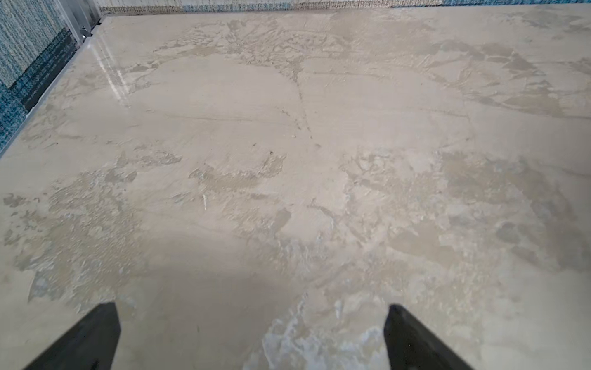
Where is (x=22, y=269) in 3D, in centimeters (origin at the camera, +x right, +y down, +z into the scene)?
(-17.5, 5.1, 15.5)

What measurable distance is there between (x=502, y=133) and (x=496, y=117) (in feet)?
0.058

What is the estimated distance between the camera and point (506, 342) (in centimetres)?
16.7

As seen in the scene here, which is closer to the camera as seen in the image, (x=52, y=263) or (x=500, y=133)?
(x=52, y=263)

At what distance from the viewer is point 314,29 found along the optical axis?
12.62 inches

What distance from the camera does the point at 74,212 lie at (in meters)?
0.178

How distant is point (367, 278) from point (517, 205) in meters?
0.115

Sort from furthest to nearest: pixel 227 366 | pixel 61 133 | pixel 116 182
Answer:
1. pixel 61 133
2. pixel 116 182
3. pixel 227 366

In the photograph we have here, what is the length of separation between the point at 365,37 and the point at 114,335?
0.333 m

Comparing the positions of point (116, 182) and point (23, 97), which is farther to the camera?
point (23, 97)

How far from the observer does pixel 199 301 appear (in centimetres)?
15.8

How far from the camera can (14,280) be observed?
152 millimetres

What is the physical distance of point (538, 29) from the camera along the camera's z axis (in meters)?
0.334

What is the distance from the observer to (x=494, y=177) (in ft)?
0.727

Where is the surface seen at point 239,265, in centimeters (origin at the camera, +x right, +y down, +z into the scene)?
(-3.6, 4.6, 17.2)

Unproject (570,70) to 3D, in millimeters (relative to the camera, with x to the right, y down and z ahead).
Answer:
(248, -100, 295)

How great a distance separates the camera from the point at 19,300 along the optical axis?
14.7 cm

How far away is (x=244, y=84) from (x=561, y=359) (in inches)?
10.39

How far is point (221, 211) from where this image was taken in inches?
7.45

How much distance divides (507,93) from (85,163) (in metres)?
0.366

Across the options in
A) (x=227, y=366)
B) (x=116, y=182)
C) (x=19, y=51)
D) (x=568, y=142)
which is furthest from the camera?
(x=19, y=51)

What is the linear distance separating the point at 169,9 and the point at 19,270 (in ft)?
1.099
